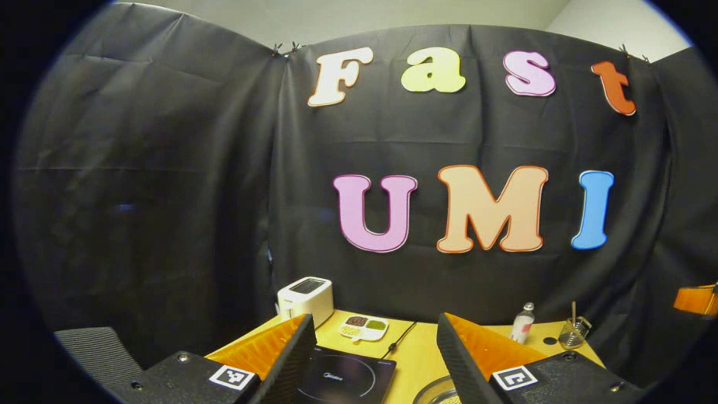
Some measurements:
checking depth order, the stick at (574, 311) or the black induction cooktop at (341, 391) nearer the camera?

The black induction cooktop.

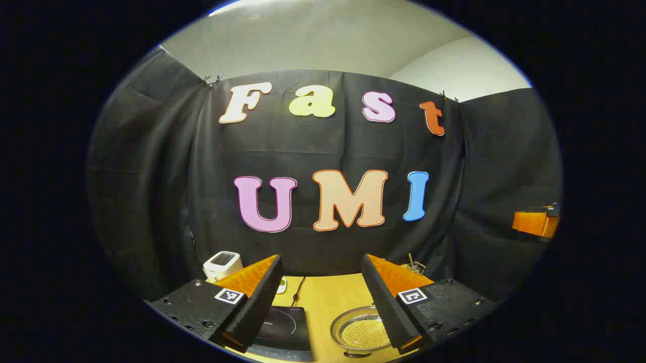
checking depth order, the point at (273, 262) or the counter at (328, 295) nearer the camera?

The point at (273, 262).

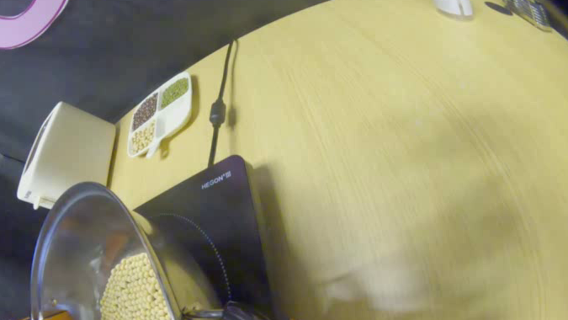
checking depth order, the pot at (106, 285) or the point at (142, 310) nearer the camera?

The point at (142, 310).

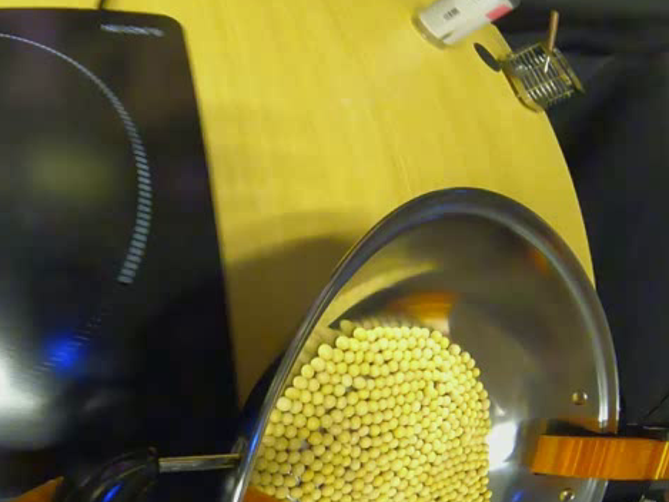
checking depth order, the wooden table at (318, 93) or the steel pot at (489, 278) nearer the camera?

The steel pot.

